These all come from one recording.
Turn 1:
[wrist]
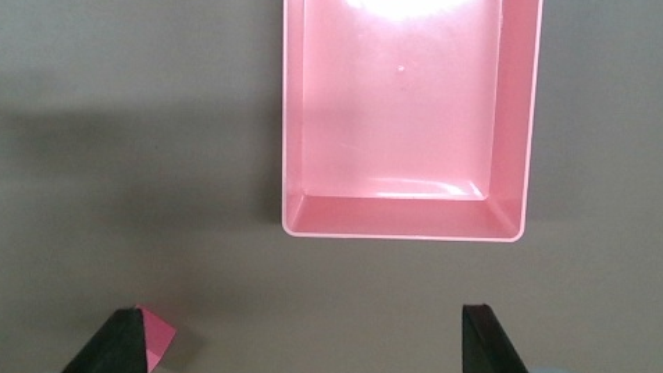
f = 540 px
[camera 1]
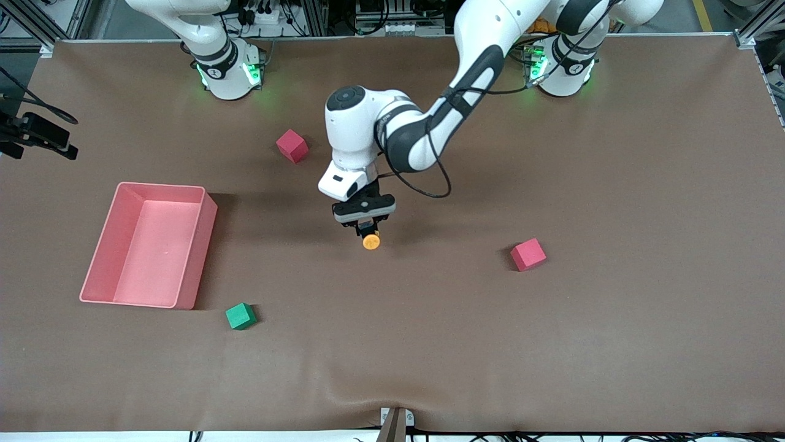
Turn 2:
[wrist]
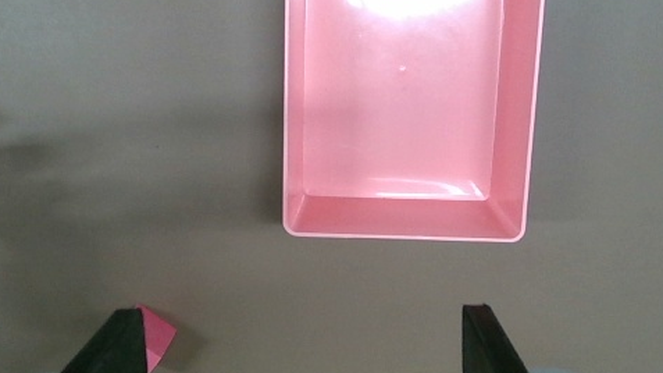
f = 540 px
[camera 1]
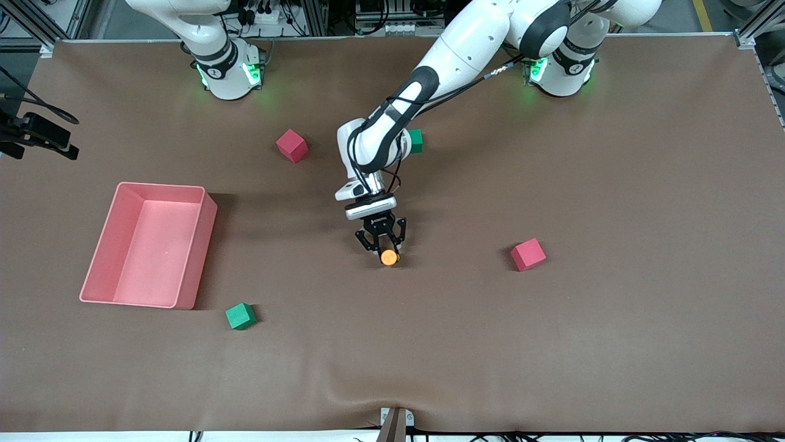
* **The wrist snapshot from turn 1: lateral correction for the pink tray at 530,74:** Right by 19.5 centimeters
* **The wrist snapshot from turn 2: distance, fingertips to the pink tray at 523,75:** 43.2 centimeters
